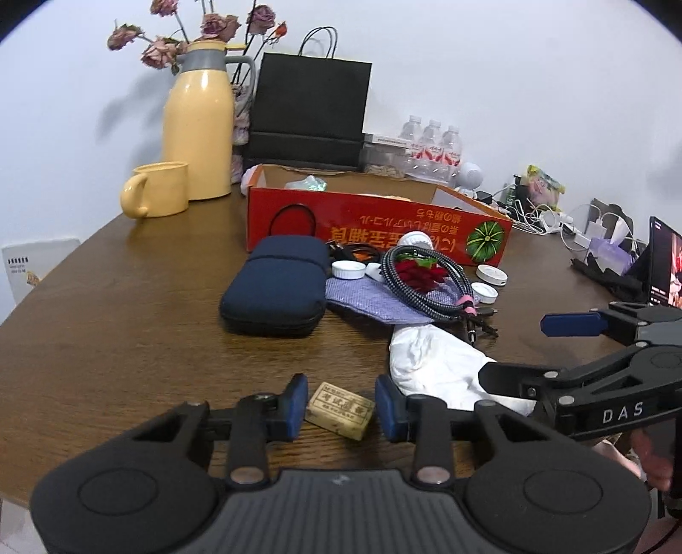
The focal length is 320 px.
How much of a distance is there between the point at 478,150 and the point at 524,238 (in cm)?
38.3

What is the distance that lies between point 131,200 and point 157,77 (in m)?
0.514

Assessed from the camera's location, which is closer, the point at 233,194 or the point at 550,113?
the point at 233,194

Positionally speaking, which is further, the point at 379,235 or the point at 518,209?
the point at 518,209

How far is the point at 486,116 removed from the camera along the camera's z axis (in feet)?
2.509

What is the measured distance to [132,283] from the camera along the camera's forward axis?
246 millimetres

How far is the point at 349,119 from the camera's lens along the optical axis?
625mm

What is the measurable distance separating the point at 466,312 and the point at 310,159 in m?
0.568

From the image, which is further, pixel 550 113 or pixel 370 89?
pixel 550 113

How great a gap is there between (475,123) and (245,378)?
96.1 cm

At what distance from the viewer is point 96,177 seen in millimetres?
632

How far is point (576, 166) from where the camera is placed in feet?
2.919

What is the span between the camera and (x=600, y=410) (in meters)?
0.087

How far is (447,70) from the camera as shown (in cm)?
67.7

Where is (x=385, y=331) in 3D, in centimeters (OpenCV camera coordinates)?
(3.2, 1.8, 23.4)

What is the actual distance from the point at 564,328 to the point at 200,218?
46.4 centimetres

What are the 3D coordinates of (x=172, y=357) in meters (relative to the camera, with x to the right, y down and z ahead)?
(-0.107, 0.031, 0.178)

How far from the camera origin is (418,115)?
74.3 cm

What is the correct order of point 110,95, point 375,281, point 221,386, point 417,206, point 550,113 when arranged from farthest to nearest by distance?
point 550,113 > point 110,95 > point 417,206 > point 375,281 > point 221,386

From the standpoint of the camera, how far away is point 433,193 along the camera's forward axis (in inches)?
21.70

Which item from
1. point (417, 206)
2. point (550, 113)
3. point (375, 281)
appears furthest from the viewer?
point (550, 113)

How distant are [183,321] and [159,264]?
0.380 ft

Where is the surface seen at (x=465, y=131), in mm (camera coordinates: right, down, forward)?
(366, -522, 785)
